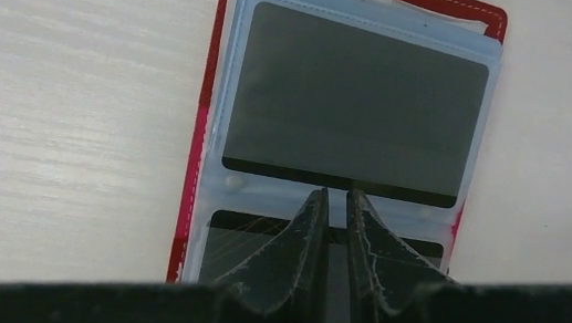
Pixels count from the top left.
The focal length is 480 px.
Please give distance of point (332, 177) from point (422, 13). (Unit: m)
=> 0.065m
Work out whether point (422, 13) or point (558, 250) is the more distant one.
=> Point (558, 250)
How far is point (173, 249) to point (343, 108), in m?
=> 0.074m
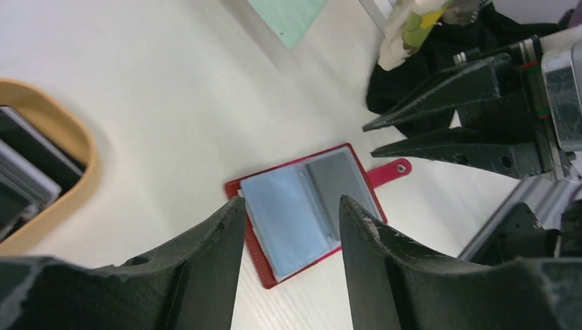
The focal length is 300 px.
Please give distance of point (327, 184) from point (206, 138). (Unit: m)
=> 0.130m
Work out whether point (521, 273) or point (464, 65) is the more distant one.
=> Point (464, 65)
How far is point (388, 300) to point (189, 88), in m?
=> 0.284m
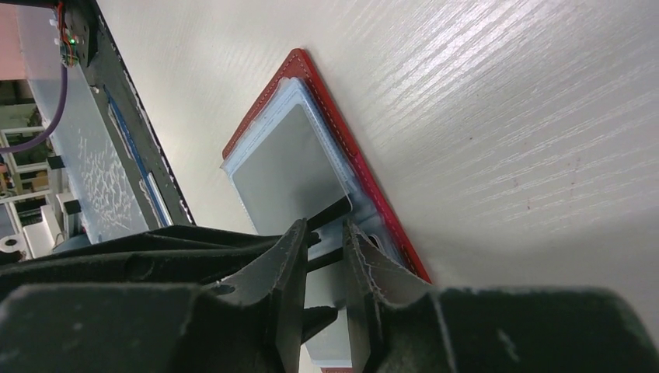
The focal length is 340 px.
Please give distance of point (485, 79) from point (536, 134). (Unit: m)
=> 0.023m
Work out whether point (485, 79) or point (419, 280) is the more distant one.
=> Point (485, 79)
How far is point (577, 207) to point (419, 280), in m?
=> 0.055m
